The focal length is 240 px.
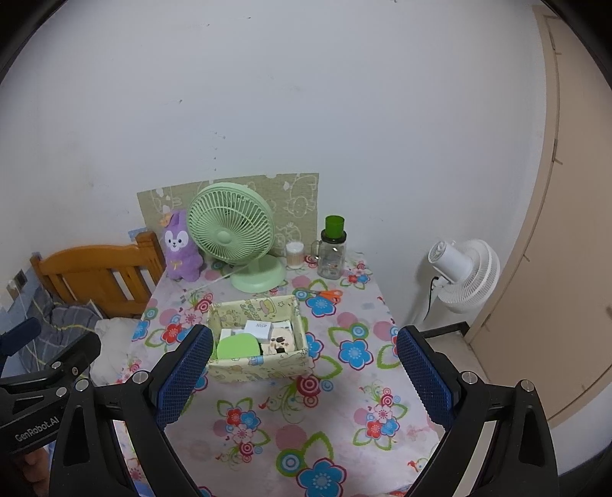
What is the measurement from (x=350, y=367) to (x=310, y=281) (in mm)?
298

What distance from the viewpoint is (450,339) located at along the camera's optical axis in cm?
129.0

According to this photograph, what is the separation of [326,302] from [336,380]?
23.2 centimetres

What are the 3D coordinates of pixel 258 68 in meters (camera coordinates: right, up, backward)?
(-0.119, 0.505, -0.452)

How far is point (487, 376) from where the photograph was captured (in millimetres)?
1014

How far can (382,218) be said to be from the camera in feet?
2.517

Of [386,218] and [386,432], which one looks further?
[386,218]

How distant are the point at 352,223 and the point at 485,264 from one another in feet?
1.626

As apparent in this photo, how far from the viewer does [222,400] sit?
39.8cm

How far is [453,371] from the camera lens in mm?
70

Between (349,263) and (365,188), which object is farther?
(349,263)

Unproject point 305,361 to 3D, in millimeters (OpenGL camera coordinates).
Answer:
(1, -187, -417)

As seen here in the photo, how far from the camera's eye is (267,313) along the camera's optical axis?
1.721 feet

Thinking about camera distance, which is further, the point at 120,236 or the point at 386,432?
the point at 120,236

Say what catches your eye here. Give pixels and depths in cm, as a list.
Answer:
- green cap [334,227]: 61.1 cm
- purple plush rabbit [181,246]: 64.2 cm
- green desk fan [233,233]: 49.4 cm
- white floor fan [463,273]: 69.2 cm
- white carton [259,329]: 47.6 cm
- pale yellow fabric box [260,369]: 40.2 cm

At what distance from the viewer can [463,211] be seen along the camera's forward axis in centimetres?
77.3

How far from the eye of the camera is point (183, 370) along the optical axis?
0.078 metres

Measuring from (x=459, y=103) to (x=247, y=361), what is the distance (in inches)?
36.99
